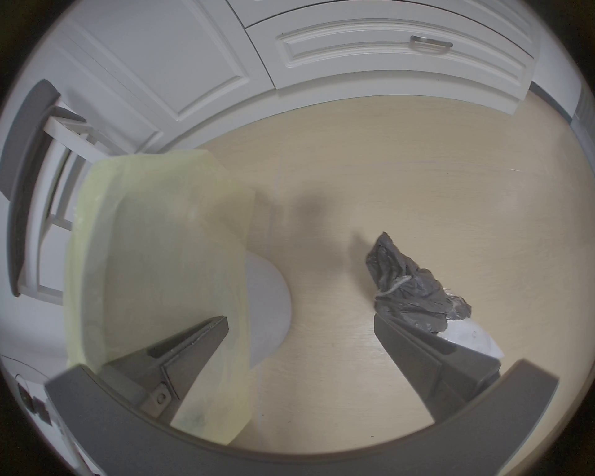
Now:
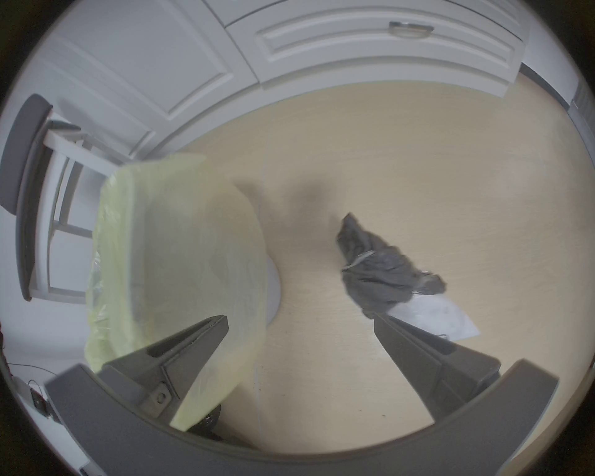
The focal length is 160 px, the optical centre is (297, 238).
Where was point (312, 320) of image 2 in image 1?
[327, 345]
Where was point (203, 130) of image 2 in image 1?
[212, 134]
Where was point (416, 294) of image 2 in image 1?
[448, 320]
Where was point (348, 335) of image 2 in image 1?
[366, 361]
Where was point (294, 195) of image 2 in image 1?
[310, 207]
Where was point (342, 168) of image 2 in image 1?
[363, 181]
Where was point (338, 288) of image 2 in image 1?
[358, 311]
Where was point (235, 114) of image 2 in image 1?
[247, 120]
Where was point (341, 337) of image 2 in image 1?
[359, 364]
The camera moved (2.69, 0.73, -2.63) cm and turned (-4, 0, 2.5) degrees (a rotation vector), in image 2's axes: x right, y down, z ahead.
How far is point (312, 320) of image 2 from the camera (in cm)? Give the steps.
Same point in image 1: (327, 345)
Lens distortion: too large to triangulate
Depth ≈ 25.2 cm
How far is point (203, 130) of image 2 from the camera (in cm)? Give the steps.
Same point in image 1: (212, 134)
Lens distortion: too large to triangulate
Depth ≈ 48.9 cm
